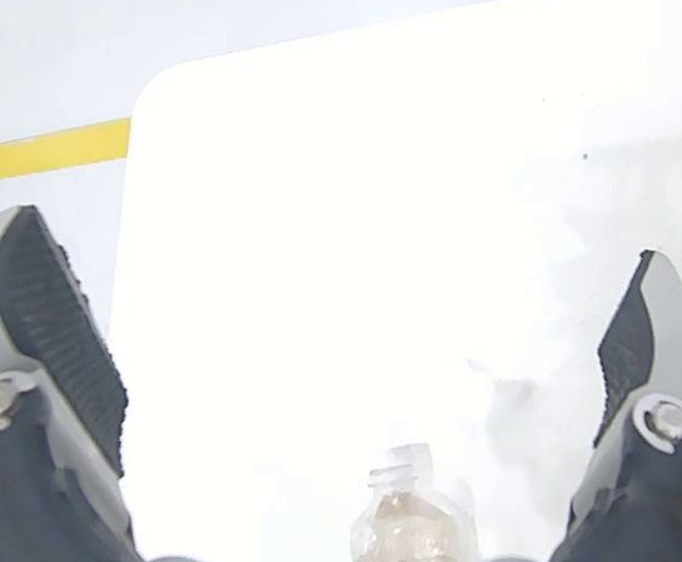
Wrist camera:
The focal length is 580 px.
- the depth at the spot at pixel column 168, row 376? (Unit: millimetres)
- Roughly 477 millimetres from the viewpoint.
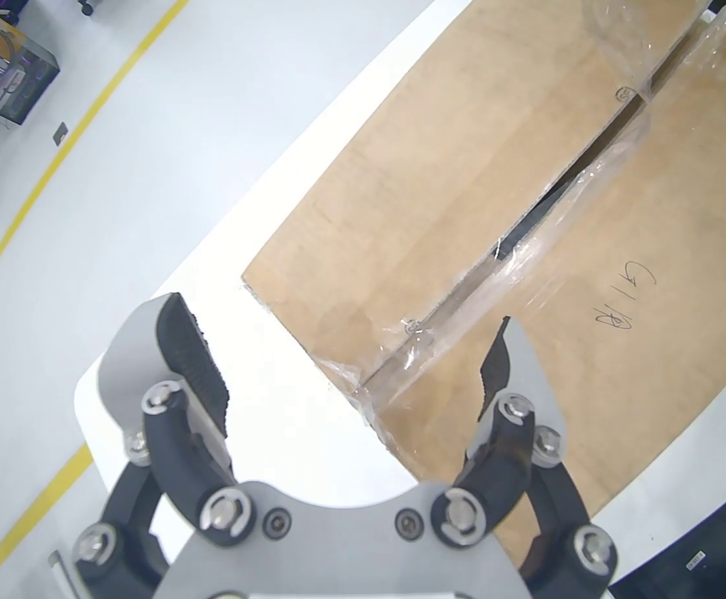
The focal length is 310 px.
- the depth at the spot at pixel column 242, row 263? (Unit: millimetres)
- Roughly 415 millimetres from the viewpoint.
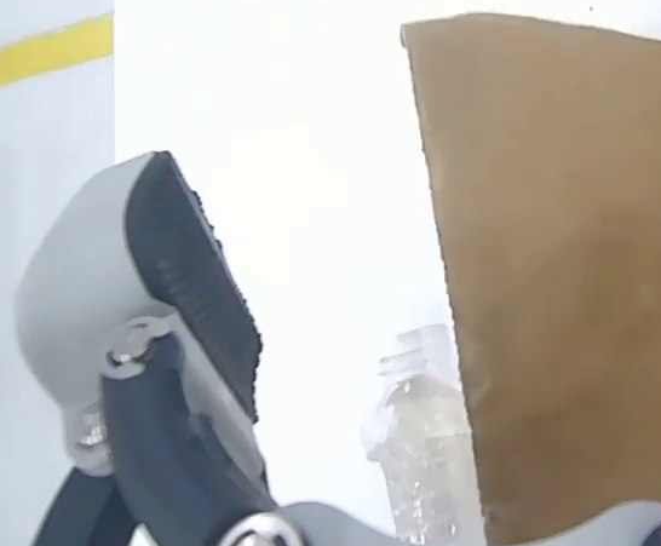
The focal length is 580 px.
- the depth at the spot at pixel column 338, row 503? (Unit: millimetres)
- Roughly 433 millimetres from the viewpoint.
